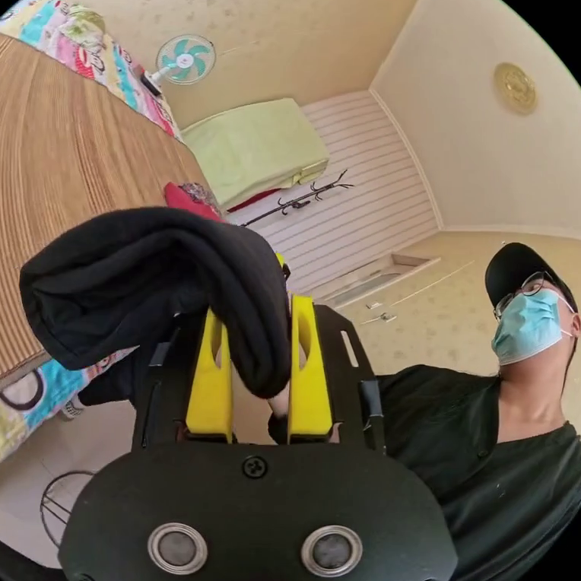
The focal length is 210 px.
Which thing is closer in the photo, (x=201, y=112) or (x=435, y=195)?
(x=201, y=112)

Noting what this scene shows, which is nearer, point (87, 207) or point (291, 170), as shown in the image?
point (87, 207)

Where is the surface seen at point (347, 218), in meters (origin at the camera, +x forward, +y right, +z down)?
(2.295, 0.639, -0.795)

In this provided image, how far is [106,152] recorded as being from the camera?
14.10 inches

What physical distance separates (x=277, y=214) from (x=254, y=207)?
26.2 centimetres

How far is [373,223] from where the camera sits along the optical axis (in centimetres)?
233.4

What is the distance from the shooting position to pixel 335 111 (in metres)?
2.016

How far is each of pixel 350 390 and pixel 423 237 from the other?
3040 mm

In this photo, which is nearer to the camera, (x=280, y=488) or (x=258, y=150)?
(x=280, y=488)

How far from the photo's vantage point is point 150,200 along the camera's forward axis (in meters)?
0.531

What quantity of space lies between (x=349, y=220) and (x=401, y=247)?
0.764 meters

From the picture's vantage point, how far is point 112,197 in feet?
1.178

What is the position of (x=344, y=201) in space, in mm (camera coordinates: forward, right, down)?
(2244, 613, -973)

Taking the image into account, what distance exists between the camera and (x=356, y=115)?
80.30 inches

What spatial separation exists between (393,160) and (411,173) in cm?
28.1

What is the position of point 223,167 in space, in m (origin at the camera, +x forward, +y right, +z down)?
(1.739, -0.593, -1.141)

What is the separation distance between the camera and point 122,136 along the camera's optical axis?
1.452ft

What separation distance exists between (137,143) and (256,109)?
1.723 m

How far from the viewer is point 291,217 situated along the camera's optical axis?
2.248m

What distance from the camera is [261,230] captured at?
2.245 m

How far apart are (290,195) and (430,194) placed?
1842mm

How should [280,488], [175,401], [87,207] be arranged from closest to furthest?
[280,488] → [175,401] → [87,207]

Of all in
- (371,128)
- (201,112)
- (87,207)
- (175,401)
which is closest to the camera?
(175,401)
